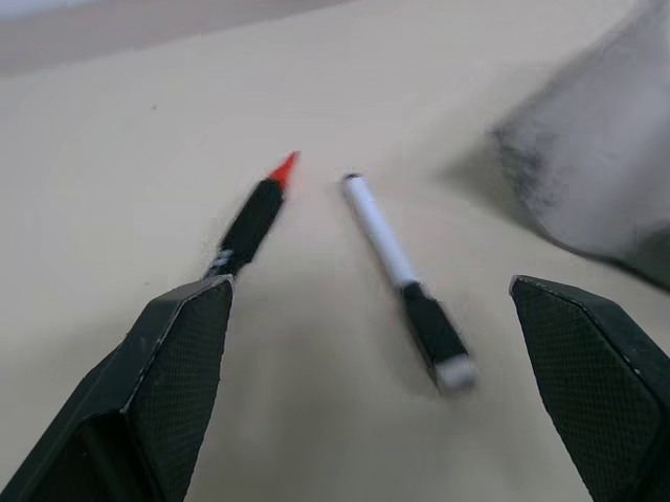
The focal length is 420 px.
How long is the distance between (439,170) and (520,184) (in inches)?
1.62

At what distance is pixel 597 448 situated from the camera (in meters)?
0.07

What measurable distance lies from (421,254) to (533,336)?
7.3 cm

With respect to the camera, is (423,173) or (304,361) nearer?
(304,361)

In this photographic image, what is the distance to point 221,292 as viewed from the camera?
9.7 centimetres

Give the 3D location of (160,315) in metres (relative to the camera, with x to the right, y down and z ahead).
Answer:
(-0.031, 0.011, 0.072)

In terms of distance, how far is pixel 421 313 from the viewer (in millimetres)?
139

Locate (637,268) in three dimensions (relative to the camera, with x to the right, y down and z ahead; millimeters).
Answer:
(109, 5, 148)

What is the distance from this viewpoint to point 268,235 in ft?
0.60

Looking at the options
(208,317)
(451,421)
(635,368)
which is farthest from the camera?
(451,421)

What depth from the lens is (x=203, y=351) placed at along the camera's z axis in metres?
0.08

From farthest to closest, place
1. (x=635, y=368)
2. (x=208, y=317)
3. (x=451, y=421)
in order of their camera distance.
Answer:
(x=451, y=421)
(x=208, y=317)
(x=635, y=368)

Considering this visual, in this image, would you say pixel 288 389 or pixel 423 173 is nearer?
pixel 288 389

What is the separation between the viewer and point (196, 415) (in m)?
0.08

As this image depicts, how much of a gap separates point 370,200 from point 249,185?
6.4cm

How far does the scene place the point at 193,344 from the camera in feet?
0.25

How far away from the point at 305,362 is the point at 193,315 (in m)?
0.06

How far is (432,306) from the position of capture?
0.14 meters

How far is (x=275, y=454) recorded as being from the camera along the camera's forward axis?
0.10 meters

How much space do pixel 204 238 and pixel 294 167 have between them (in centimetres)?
5.9

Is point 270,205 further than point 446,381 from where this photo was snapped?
Yes

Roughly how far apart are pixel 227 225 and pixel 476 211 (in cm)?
11.1

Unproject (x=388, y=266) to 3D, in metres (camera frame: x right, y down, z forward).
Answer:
(0.020, 0.005, 0.160)
